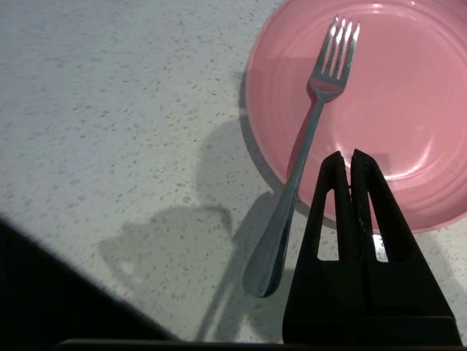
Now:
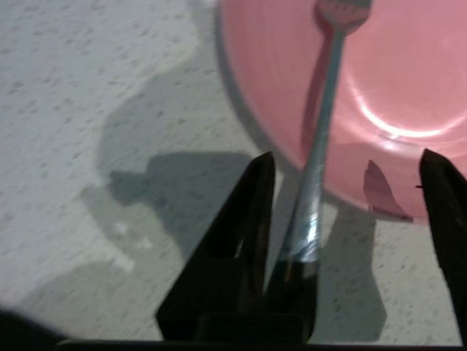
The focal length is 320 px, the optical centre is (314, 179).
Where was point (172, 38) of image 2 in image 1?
[211, 93]
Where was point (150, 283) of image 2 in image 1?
[170, 255]
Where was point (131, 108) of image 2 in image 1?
[177, 134]
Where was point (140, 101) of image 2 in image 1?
[184, 130]
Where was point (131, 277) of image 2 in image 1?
[157, 250]
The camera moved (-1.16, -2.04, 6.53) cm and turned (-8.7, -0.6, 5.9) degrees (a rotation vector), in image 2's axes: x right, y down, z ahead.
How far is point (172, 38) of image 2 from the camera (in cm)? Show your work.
Same point in image 1: (211, 93)
Lens distortion: small
With the camera's turn undone = (211, 93) rotated by (8.7, 0.6, -5.9) degrees = (198, 50)
Parallax in x = 198 - 172 = 26 px
Pixels from centre = 198 - 314 = -116 px
Depth = (focal length * move right - pixels from centre * move ahead) / parallax = (320 * (-1.16) - (-116) * 6.53) / 26 = (-371.2 - (-757.48)) / 26 = 386.28 / 26 = 14.9 cm
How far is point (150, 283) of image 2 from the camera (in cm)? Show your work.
Same point in image 1: (170, 255)
Lens distortion: small
With the camera's turn undone = (170, 255) rotated by (8.7, 0.6, -5.9) degrees = (184, 219)
Parallax in y = 219 - 283 = -64 px
Pixels from centre = 219 - 179 = 40 px
Depth = (focal length * move down - pixels from centre * move ahead) / parallax = (320 * (-2.04) - 40 * 6.53) / (-64) = (-652.8 - 261.2) / (-64) = -914 / (-64) = 14.3 cm
